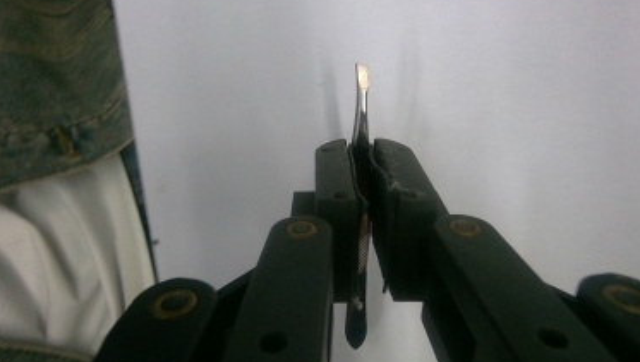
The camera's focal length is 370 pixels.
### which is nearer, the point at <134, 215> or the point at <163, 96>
The point at <163, 96>

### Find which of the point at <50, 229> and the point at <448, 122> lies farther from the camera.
The point at <50, 229>

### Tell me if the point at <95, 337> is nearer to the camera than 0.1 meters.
No

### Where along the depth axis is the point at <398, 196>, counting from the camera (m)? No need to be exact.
Around 0.08 meters

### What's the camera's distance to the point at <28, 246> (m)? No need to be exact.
Around 0.24 meters

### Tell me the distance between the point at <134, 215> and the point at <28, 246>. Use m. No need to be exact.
Around 0.06 meters

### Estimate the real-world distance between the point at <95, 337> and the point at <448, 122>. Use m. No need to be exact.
Around 0.27 meters

